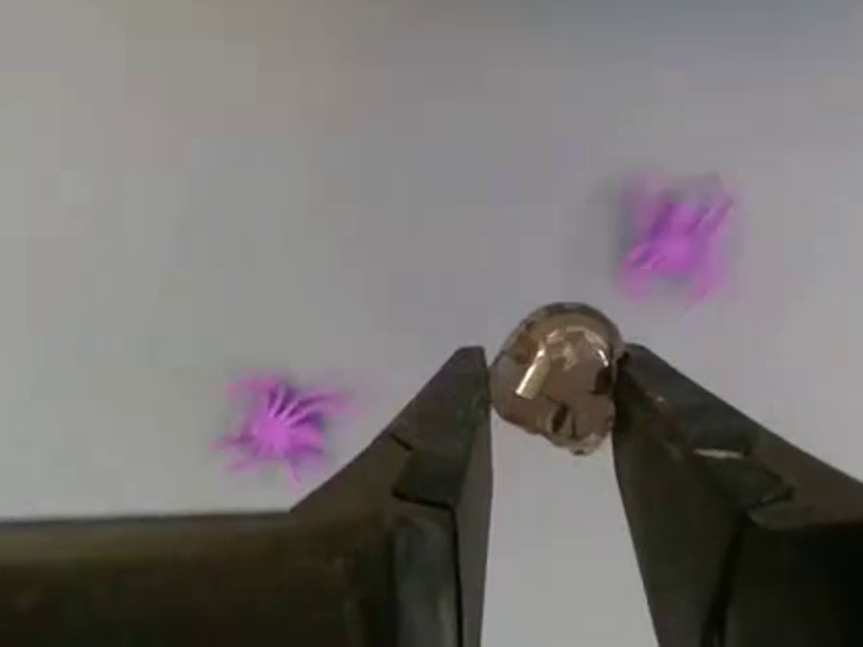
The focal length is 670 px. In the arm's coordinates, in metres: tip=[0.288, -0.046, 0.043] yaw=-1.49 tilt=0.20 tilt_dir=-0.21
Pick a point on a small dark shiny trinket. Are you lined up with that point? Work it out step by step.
Small dark shiny trinket: pixel (561, 370)
Going straight down, the gripper lands at: (546, 391)
Error right in the image ≈ 0.000 m
Error up in the image ≈ 0.006 m
Image right, in the arm's axes = (cos(yaw), sin(yaw)) = (cos(-1.49), sin(-1.49)) = (0.081, -0.997)
Image up, in the arm's axes = (-sin(yaw), cos(yaw)) = (0.997, 0.081)
Move = error right × image right + error up × image up = 0.000 × (0.081, -0.997) + 0.006 × (0.997, 0.081) = (0.006, 0.000) m
Target = tip + move = (0.288, -0.046) + (0.006, 0.000) = (0.294, -0.046) m
Length of the move = √(0.006² + 0.000²) = 0.006 m
Lined up (within 0.02 m)? 0.006 < 0.02, so yes
